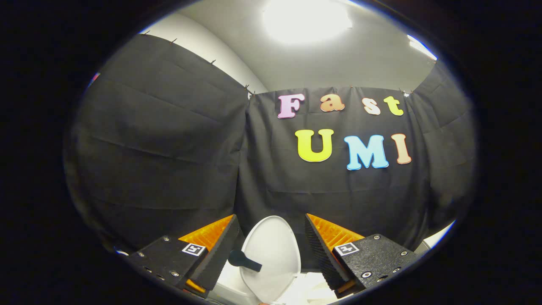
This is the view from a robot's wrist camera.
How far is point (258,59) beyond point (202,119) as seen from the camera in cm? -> Approximately 121.9 centimeters.
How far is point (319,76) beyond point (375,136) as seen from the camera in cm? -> Approximately 130.0 centimeters.
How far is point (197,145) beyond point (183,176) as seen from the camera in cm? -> Approximately 13.3 centimeters.
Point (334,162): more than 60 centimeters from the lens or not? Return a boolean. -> True
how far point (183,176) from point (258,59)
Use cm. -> Approximately 279.7 centimeters.
